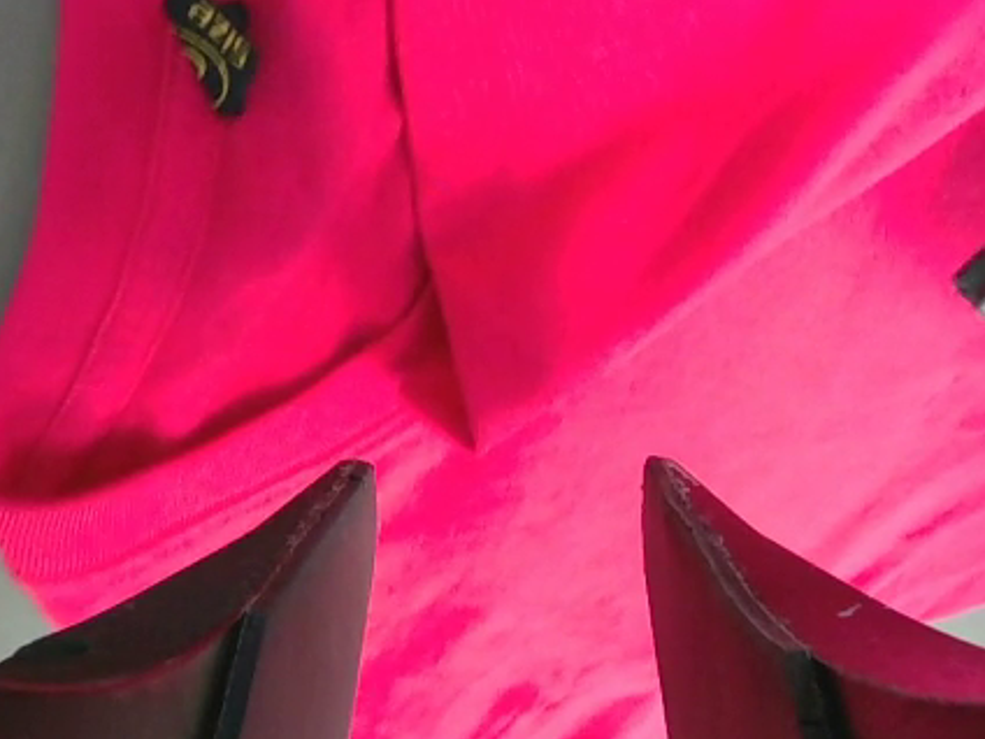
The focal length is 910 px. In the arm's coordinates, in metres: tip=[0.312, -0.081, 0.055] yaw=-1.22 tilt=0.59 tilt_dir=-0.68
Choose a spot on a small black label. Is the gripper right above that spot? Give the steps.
Small black label: pixel (210, 42)
Going straight down, the gripper lands at: (445, 411)
Error right in the image ~ -0.028 m
Error up in the image ~ 0.068 m
Image right, in the arm's axes = (cos(yaw), sin(yaw)) = (cos(-1.22), sin(-1.22)) = (0.344, -0.939)
Image up, in the arm's axes = (-sin(yaw), cos(yaw)) = (0.939, 0.344)
Move = error right * image right + error up * image up = -0.028 * (0.344, -0.939) + 0.068 * (0.939, 0.344) = (0.054, 0.050) m
Goal = tip + move = (0.312, -0.081) + (0.054, 0.050) = (0.366, -0.031) m
Distance to move = sqrt(0.054**2 + 0.050**2) = 0.074 m
Lined up (within 0.02 m)? 0.074 >= 0.02, so no
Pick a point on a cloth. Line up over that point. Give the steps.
Cloth: pixel (719, 84)
Going straight down, the gripper lands at: (445, 411)
Error right in the image ~ 0.063 m
Error up in the image ~ 0.048 m
Image right, in the arm's axes = (cos(yaw), sin(yaw)) = (cos(-1.22), sin(-1.22)) = (0.344, -0.939)
Image up, in the arm's axes = (-sin(yaw), cos(yaw)) = (0.939, 0.344)
Move = error right * image right + error up * image up = 0.063 * (0.344, -0.939) + 0.048 * (0.939, 0.344) = (0.067, -0.043) m
Goal = tip + move = (0.312, -0.081) + (0.067, -0.043) = (0.379, -0.124) m
Distance to move = sqrt(0.067**2 + (-0.043)**2) = 0.080 m
Lined up already (within 0.02 m)? 0.080 >= 0.02, so no
